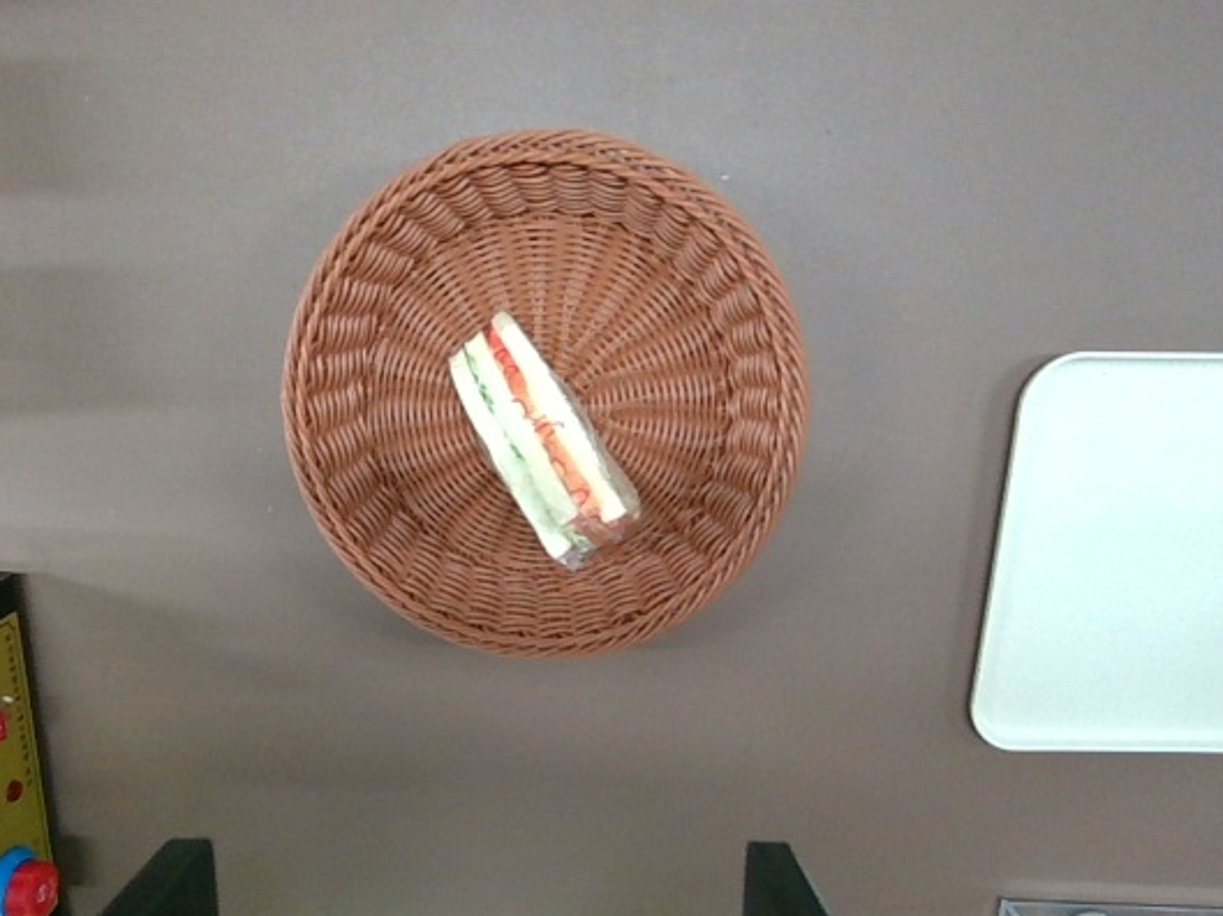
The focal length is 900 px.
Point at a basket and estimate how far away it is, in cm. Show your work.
Position in the image: (648, 294)
Edges: (361, 209), (731, 578)
Size in the image = √((731 - 361)² + (578 - 209)²) = 523 px
Real size ≈ 28.9 cm
Depth = focal length · real size / size in the image = 900 · 28.9 / 523 = 49.7 cm
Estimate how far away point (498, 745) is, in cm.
62.5
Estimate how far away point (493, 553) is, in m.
0.569
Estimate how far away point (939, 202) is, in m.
0.514
